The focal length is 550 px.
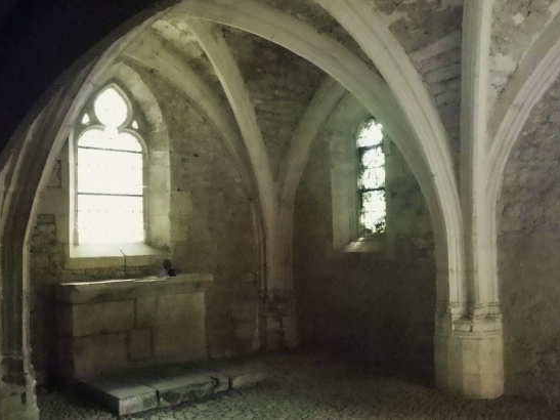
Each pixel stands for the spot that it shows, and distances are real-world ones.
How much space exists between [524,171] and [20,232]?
13.1ft

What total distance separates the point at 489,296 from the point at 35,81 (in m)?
4.13

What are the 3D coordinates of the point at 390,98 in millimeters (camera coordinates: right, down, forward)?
(1023, -1030, 5138)

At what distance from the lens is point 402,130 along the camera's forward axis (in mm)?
5211

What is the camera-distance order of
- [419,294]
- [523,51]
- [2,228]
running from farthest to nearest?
[419,294], [523,51], [2,228]

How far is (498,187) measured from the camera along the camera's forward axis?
481 cm

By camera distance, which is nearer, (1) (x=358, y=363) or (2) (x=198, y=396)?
(2) (x=198, y=396)

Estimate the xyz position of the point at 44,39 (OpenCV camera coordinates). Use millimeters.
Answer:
(-818, -592, 1871)

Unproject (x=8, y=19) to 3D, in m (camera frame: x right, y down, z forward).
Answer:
(-0.96, -0.67, 1.91)

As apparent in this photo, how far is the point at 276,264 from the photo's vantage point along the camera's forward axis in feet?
22.5

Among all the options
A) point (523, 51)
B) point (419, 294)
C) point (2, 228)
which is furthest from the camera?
point (419, 294)

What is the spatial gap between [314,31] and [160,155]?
7.59ft

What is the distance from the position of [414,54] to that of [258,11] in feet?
4.70

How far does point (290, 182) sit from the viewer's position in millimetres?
6841

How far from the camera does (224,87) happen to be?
19.3 ft

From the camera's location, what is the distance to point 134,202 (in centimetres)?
625

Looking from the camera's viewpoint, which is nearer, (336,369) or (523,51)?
(523,51)

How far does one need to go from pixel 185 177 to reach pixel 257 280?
5.28 feet

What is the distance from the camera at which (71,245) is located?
5.56 metres

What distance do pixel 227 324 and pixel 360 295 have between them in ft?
5.36

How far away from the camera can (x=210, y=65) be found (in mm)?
6068

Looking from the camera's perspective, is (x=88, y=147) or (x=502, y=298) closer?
(x=502, y=298)

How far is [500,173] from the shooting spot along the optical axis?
15.6 feet
